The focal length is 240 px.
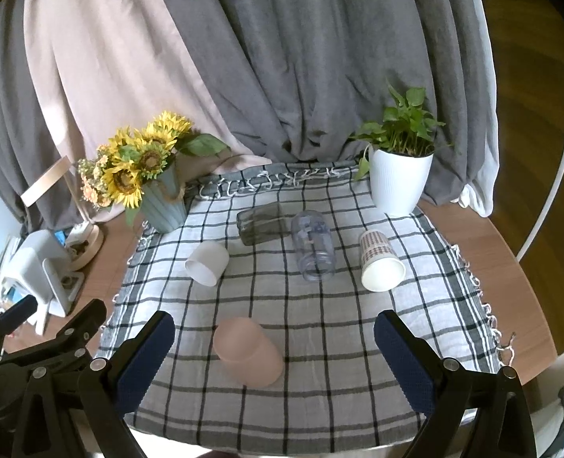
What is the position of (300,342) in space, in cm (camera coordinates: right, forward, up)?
(2.9, 33.2, -16.6)

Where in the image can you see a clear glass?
(313, 251)

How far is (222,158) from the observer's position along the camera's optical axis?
2.136 feet

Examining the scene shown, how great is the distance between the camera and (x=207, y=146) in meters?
0.525

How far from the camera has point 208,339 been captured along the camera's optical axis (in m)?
0.349

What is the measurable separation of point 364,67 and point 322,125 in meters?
0.183

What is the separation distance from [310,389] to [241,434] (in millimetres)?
116

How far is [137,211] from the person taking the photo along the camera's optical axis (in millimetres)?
412

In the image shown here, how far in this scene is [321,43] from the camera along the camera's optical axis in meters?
0.377

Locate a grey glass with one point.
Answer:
(263,224)

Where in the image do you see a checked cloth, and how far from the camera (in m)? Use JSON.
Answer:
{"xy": [310, 319], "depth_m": 0.359}

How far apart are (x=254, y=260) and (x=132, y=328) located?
0.280 m

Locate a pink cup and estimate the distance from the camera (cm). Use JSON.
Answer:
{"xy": [249, 352], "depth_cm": 23.0}

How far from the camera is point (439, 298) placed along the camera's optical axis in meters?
0.339

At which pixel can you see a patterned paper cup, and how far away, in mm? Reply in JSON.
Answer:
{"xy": [380, 261], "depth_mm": 343}

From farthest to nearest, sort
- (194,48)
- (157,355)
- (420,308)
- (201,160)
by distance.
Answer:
1. (201,160)
2. (194,48)
3. (420,308)
4. (157,355)

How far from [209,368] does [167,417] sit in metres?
0.110

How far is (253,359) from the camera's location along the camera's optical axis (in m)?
0.231

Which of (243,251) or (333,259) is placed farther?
(243,251)

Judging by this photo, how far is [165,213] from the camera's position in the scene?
1.745ft

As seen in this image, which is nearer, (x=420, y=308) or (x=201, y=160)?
(x=420, y=308)

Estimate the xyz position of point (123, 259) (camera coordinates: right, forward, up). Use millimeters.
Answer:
(-406, 528, -74)

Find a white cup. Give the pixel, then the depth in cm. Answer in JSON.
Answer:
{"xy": [207, 262], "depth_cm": 39.8}
